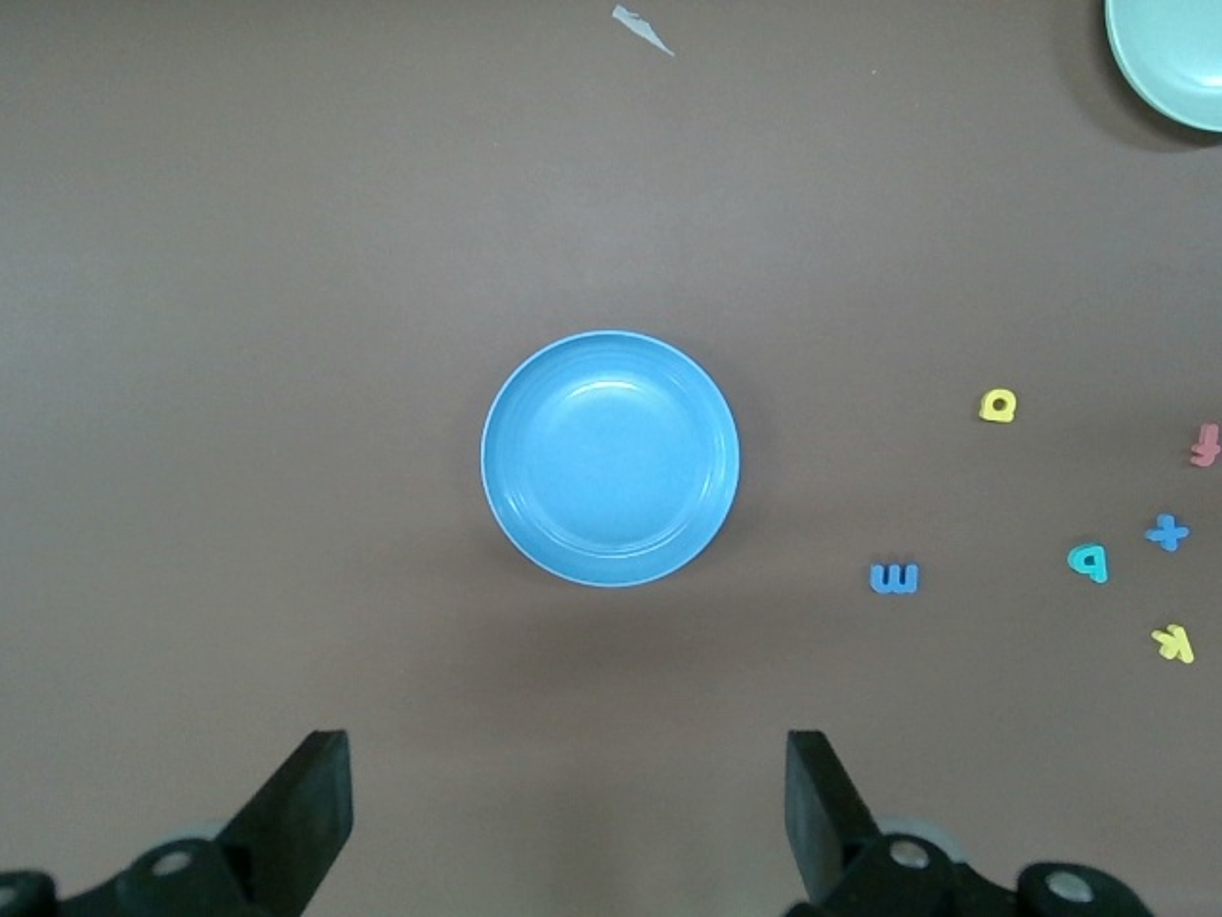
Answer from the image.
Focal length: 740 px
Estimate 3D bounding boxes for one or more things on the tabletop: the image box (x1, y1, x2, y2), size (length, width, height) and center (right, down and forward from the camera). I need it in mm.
- blue plate: [481, 331, 739, 586], [192, 192, 22], [0, 1, 579] mm

